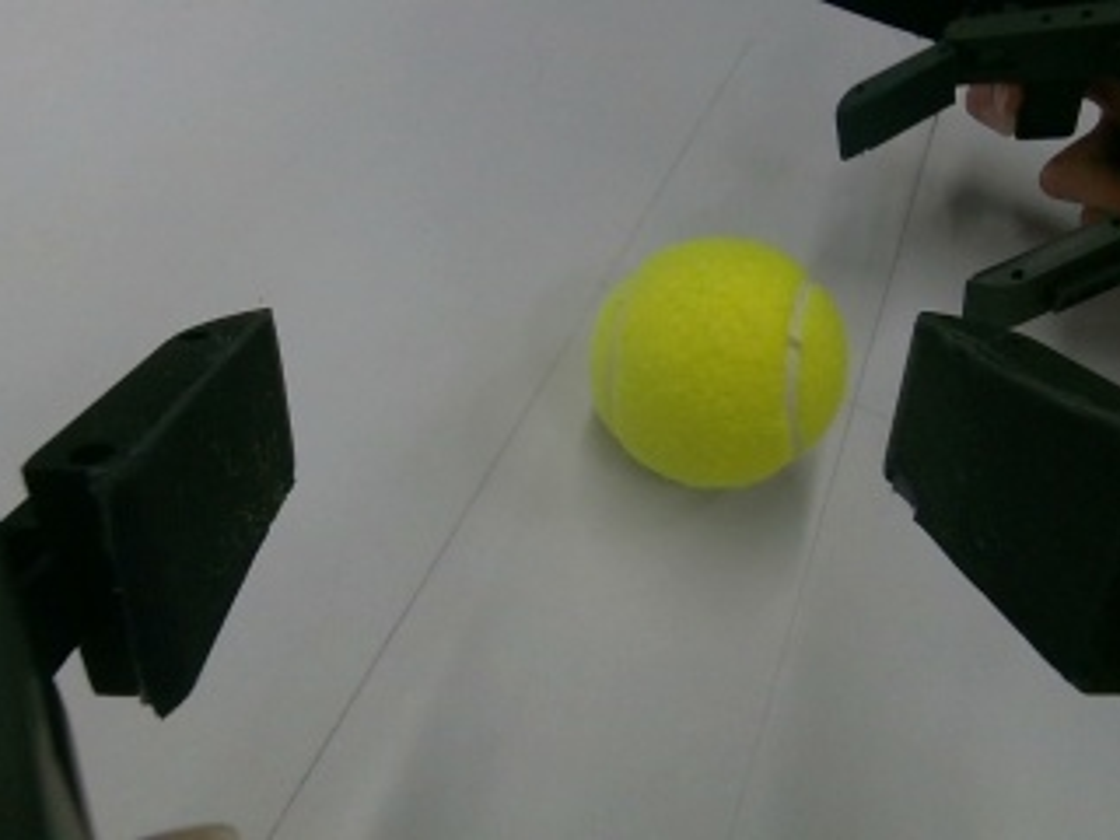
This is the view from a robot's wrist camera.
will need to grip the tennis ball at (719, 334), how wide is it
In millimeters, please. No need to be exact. roughly 62 mm
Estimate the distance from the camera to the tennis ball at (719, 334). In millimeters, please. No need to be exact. roughly 175 mm
